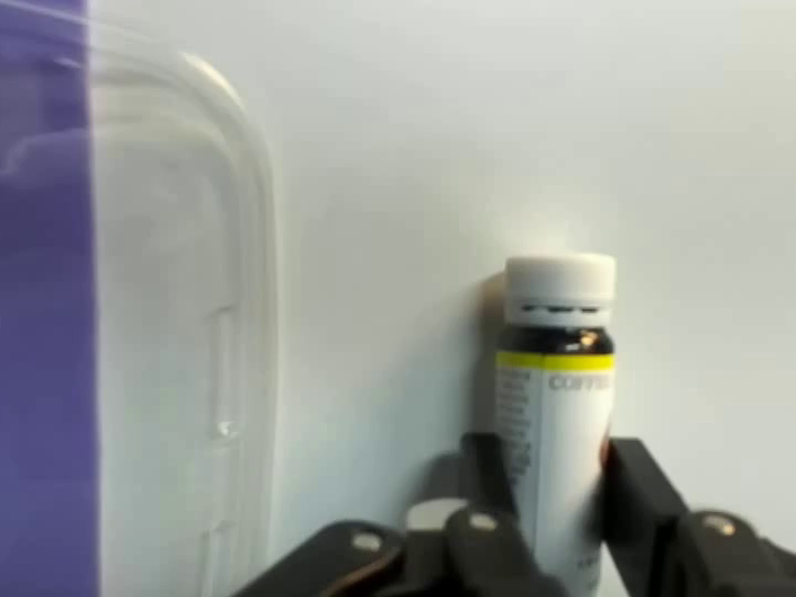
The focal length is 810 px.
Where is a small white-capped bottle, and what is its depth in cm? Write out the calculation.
Position in the image: (559, 436)
Edges: (494, 434), (607, 442)
Apparent span = √((607 - 494)² + (442 - 434)²) = 113 px
Actual span ≈ 2.3 cm
Distance = focal length · actual span / apparent span = 810 · 2.3 / 113 = 16.5 cm
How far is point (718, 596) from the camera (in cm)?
10.5
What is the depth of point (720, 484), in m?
0.200
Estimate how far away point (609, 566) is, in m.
0.199
